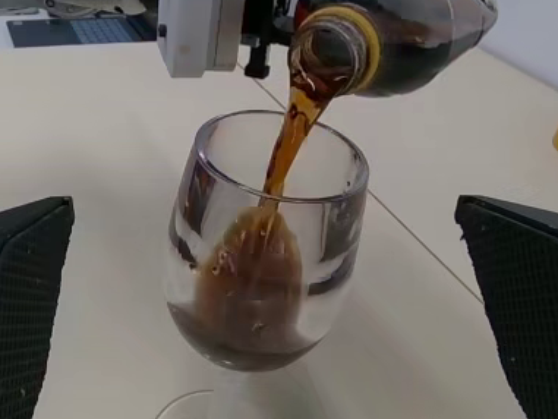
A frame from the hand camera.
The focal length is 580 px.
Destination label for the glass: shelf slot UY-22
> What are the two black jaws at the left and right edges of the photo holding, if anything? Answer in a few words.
Nothing
> The spot at (333, 221) and the spot at (150, 393): which is further from the camera?
the spot at (150, 393)
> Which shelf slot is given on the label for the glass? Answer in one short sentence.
The glass should go to shelf slot UY-22.
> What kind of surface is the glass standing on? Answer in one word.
Table
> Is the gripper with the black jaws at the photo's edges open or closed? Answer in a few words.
It is open
> Need depth of the drink at pixel (283, 147) from the camera. In centimeters, please.
roughly 20.3 centimeters
